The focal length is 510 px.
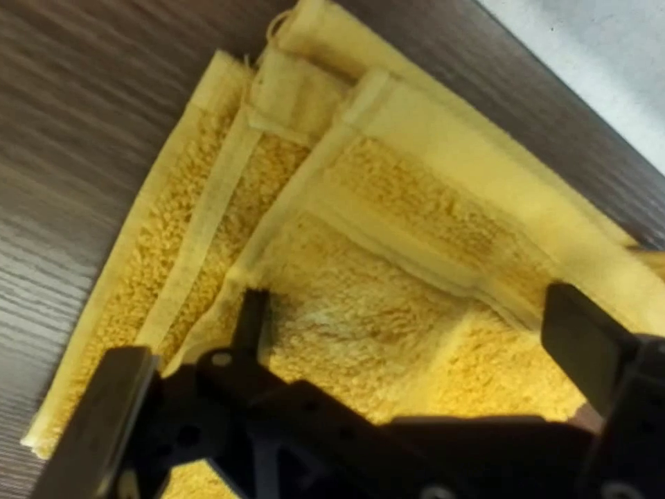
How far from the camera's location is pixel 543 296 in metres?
0.160

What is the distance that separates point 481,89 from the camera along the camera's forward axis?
14.1 centimetres

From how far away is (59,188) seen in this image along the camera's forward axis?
13.5 cm

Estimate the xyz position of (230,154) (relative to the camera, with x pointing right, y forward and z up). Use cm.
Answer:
(-2.7, 13.3, 2.5)

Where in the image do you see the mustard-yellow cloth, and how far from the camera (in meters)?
[358,318], 0.155 meters

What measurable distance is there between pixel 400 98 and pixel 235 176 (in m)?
0.047

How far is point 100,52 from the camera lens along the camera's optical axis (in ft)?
0.393

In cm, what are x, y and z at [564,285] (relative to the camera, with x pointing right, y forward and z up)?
(7.0, 15.4, -1.1)

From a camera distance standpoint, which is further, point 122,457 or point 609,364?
point 609,364

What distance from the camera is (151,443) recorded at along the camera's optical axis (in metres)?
0.098

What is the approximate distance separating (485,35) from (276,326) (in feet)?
0.328

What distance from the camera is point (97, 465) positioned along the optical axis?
3.18 inches

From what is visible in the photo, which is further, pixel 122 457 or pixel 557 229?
pixel 557 229

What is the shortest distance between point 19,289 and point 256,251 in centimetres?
7.3

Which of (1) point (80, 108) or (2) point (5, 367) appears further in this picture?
(2) point (5, 367)

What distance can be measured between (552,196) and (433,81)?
1.94 inches

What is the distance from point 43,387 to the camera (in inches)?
6.77

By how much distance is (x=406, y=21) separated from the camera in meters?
0.128
